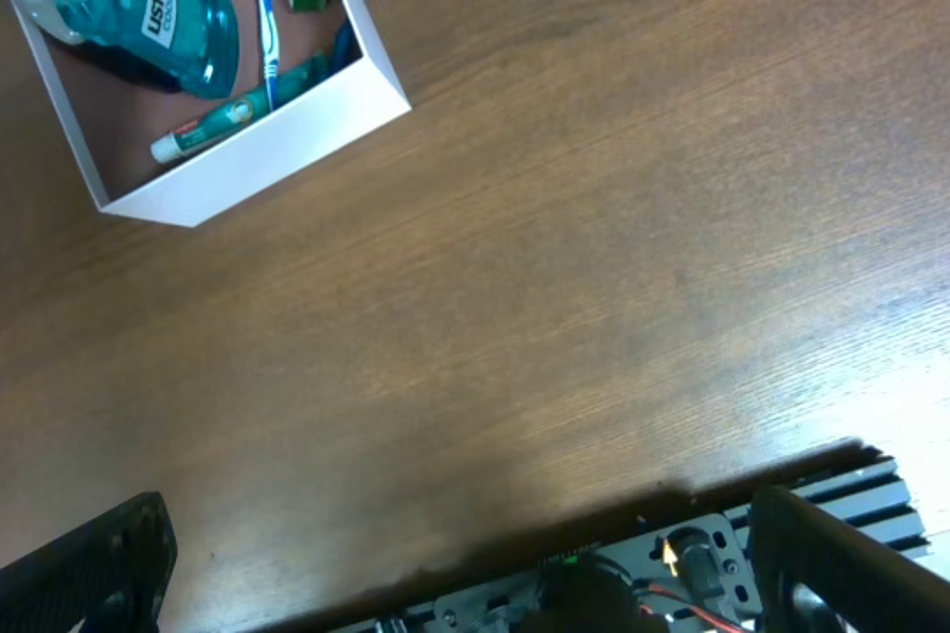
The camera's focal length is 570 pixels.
How should the jaws travel relative to themselves to get to the teal mouthwash bottle? A rough figure will do.
Left 7 inches; up 3 inches; forward 13 inches.
